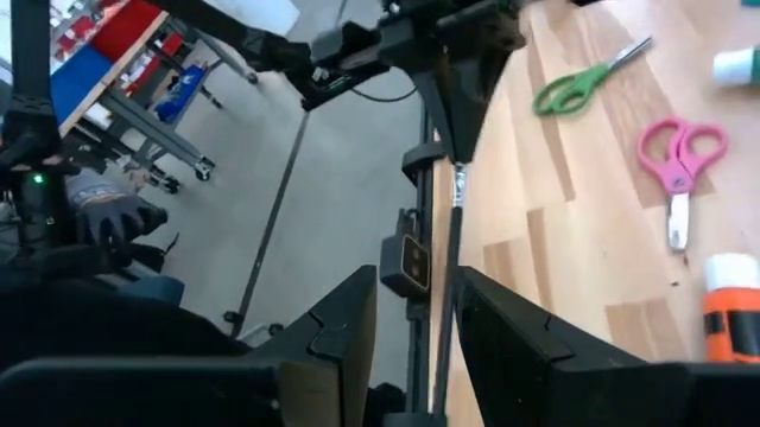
<question>sideways offset the orange bottle vs gripper</question>
<answer>19.5 centimeters to the right.</answer>
<question>Give me the range from the camera to the orange bottle.</question>
<answer>22.4 centimeters.</answer>
